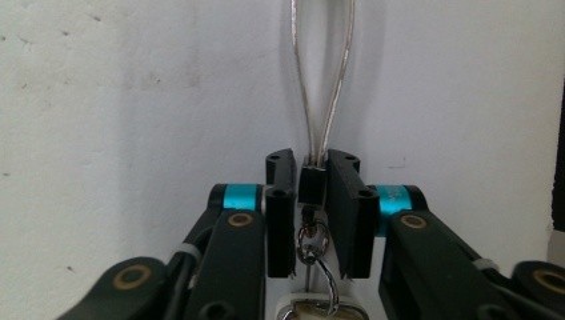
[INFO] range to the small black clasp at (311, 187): 92 mm
